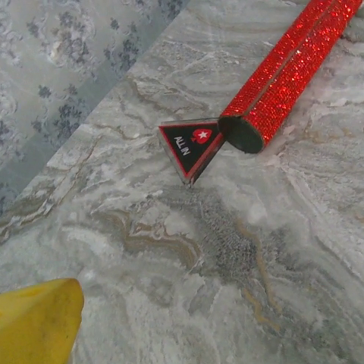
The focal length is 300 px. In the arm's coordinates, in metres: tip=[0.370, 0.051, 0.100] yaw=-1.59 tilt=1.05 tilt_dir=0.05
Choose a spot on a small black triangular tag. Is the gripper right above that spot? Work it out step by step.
Small black triangular tag: pixel (191, 146)
Spot straight below the gripper: (245, 332)
Gap right in the picture: about -0.035 m
Gap up in the picture: about 0.124 m
Picture right, in the arm's axes = (cos(yaw), sin(yaw)) = (cos(-1.59), sin(-1.59)) = (-0.019, -1.000)
Picture up, in the arm's axes = (-sin(yaw), cos(yaw)) = (1.000, -0.019)
Move = gap right * picture right + gap up * picture up = -0.035 * (-0.019, -1.000) + 0.124 * (1.000, -0.019) = (0.125, 0.033) m
Target = tip + move = (0.370, 0.051) + (0.125, 0.033) = (0.495, 0.084) m
Length of the move = sqrt(0.125^2 + 0.033^2) = 0.129 m
Lined up (within 0.02 m)? 0.129 >= 0.02, so no
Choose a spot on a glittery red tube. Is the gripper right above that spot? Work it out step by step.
Glittery red tube: pixel (293, 68)
Spot straight below the gripper: (245, 332)
Gap right in the picture: about 0.043 m
Gap up in the picture: about 0.164 m
Picture right, in the arm's axes = (cos(yaw), sin(yaw)) = (cos(-1.59), sin(-1.59)) = (-0.019, -1.000)
Picture up, in the arm's axes = (-sin(yaw), cos(yaw)) = (1.000, -0.019)
Move = gap right * picture right + gap up * picture up = 0.043 * (-0.019, -1.000) + 0.164 * (1.000, -0.019) = (0.163, -0.046) m
Target = tip + move = (0.370, 0.051) + (0.163, -0.046) = (0.533, 0.005) m
Length of the move = sqrt(0.163^2 + (-0.046)^2) = 0.169 m
Lined up (within 0.02 m)? 0.169 >= 0.02, so no
